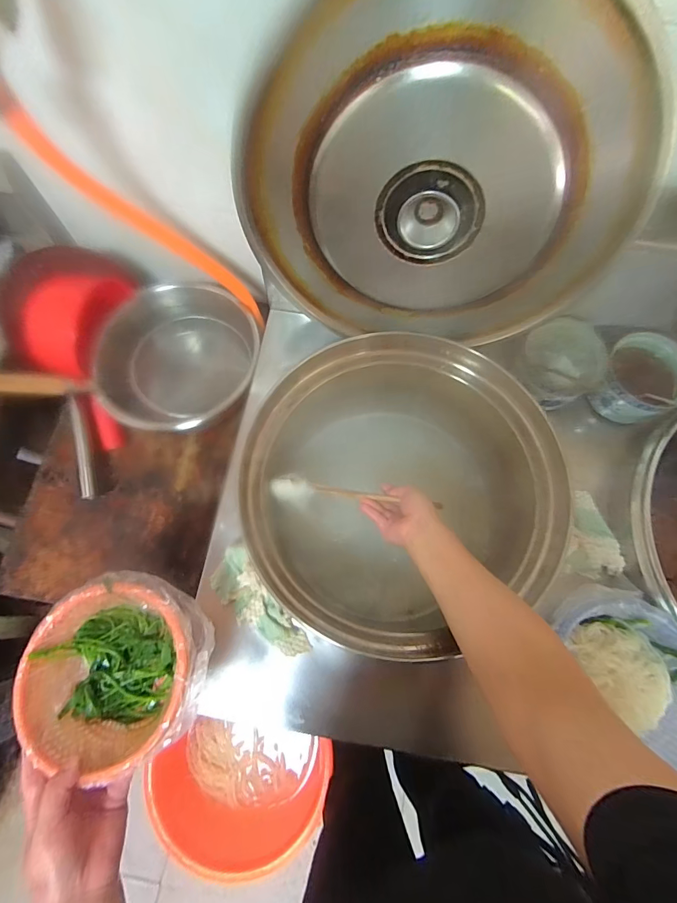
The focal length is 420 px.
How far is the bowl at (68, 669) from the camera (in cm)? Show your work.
Endpoints: (105, 575), (105, 786)
Physical size: about 23.3 cm
Apparent size = 786 - 575 = 211 px
Depth = focal length * physical size / apparent size = 420 * 23.3 / 211 = 46.4 cm
